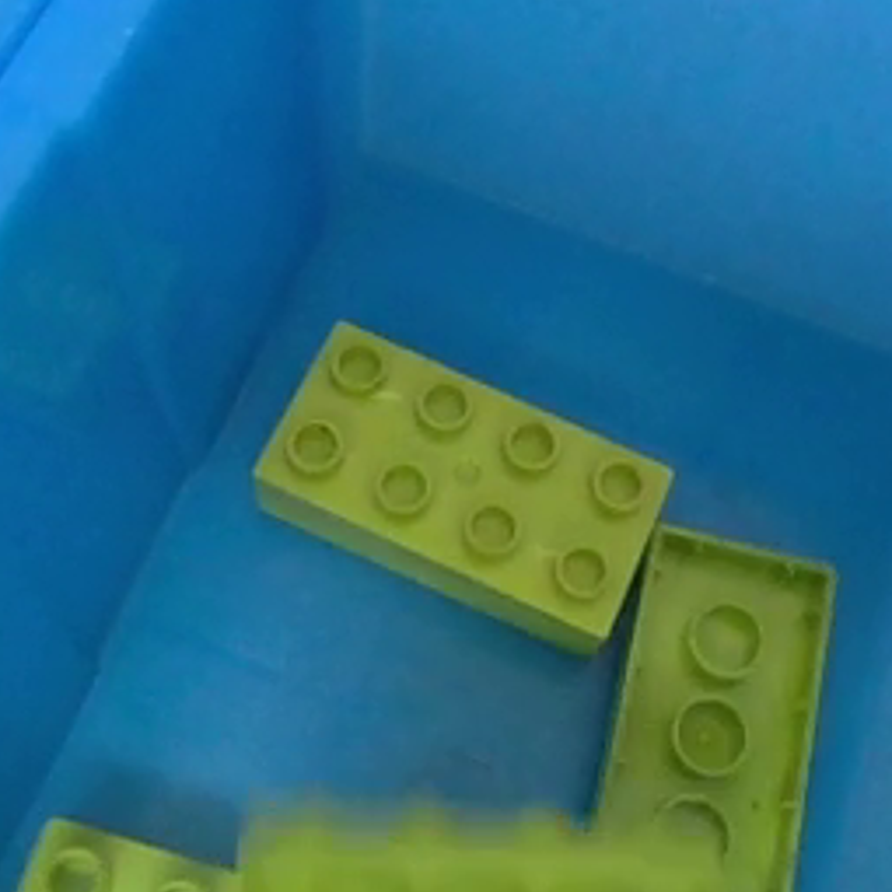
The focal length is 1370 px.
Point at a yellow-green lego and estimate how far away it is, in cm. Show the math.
Pixel: (411, 463)
Edge pixels: (290, 410), (634, 565)
Size in the image = √((634 - 290)² + (565 - 410)²) = 377 px
Real size ≈ 6.3 cm
Depth = focal length · real size / size in the image = 1370 · 6.3 / 377 = 22.9 cm
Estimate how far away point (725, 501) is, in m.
0.252
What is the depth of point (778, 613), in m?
0.232
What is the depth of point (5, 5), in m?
0.152
